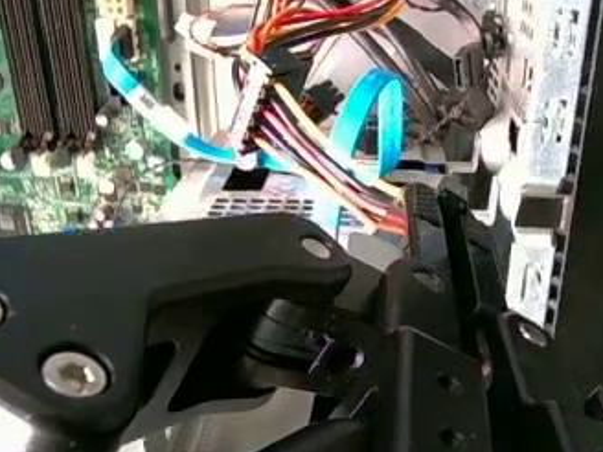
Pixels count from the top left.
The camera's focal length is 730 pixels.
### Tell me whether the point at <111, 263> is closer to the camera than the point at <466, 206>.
Yep

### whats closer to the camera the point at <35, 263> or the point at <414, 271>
The point at <35, 263>

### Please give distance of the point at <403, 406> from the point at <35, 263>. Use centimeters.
4.5 cm

